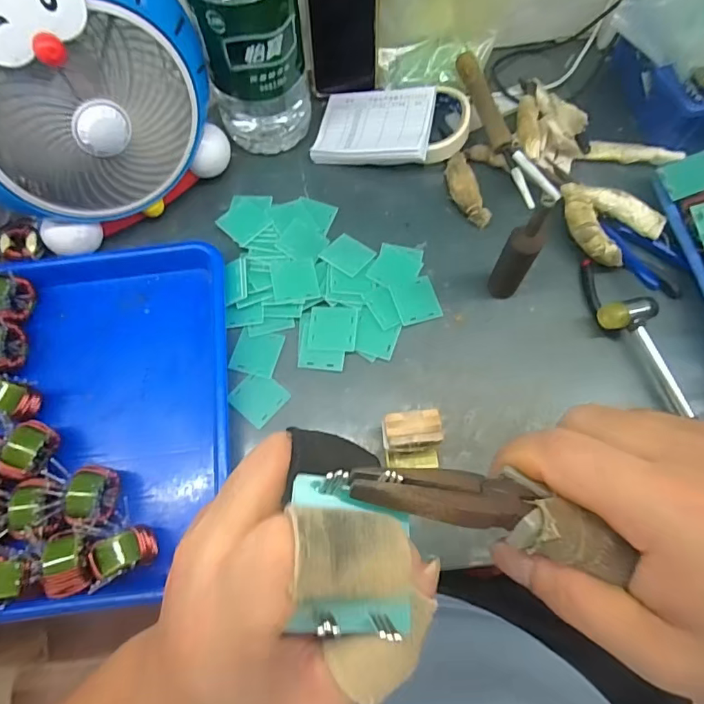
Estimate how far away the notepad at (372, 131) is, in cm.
55.3
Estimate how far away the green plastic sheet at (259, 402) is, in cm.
46.4
